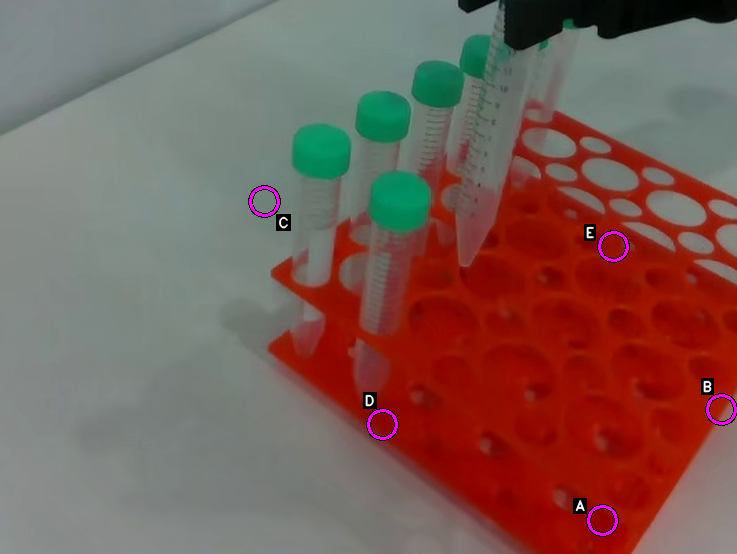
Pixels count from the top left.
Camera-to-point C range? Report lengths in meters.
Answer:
~0.448 m
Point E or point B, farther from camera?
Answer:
point E
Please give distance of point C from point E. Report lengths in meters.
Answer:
~0.181 m
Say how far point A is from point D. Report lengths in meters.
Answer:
~0.090 m
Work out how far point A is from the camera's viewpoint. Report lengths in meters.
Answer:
~0.313 m
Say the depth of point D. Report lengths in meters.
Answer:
~0.339 m
